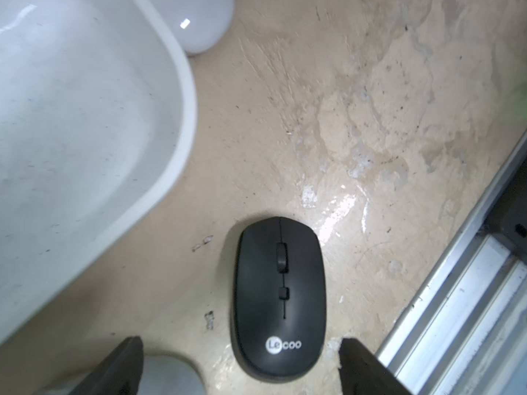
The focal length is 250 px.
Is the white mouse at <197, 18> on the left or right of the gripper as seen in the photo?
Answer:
Easy: left.
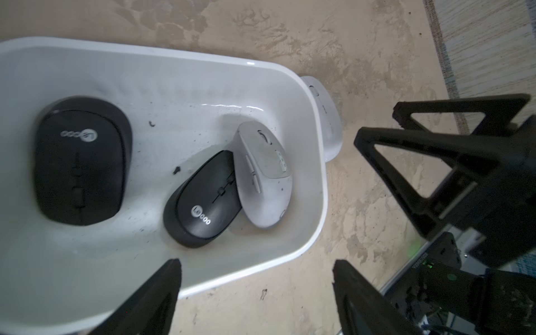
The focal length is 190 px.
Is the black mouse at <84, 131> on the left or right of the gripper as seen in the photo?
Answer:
Easy: left.
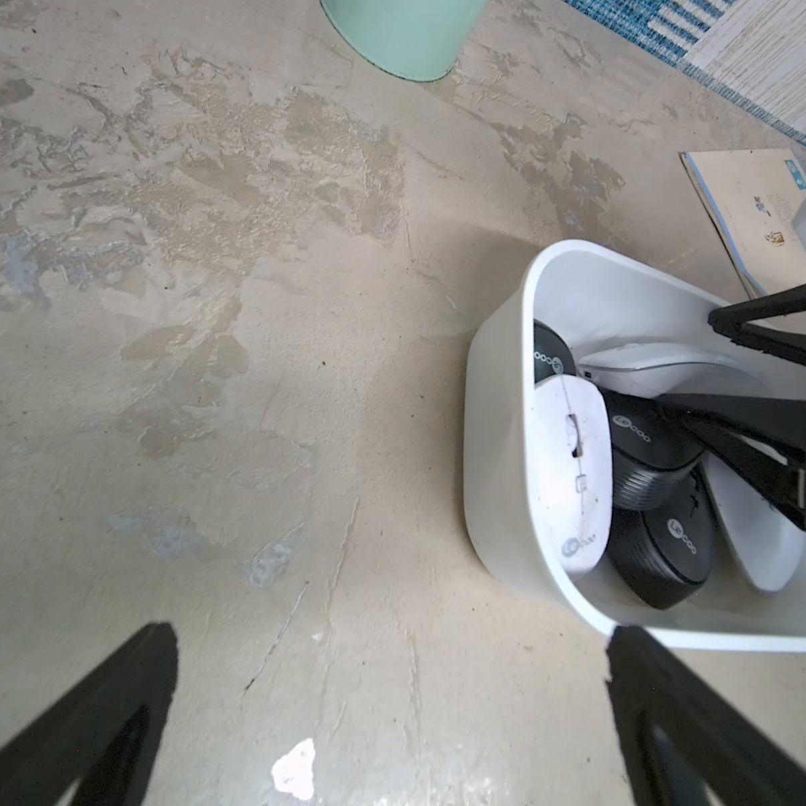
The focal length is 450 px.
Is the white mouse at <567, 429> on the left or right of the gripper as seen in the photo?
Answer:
Easy: right.
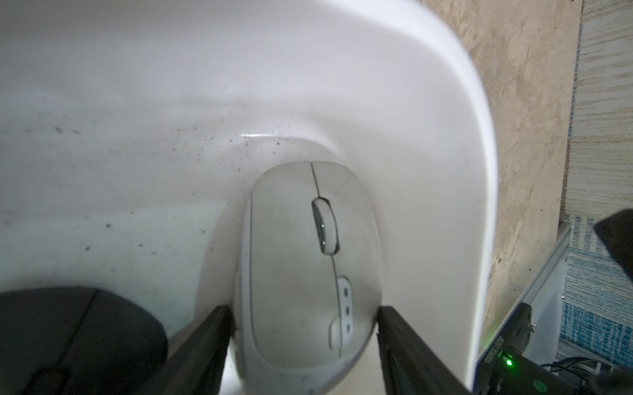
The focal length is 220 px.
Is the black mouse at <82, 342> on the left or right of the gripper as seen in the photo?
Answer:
Easy: left.
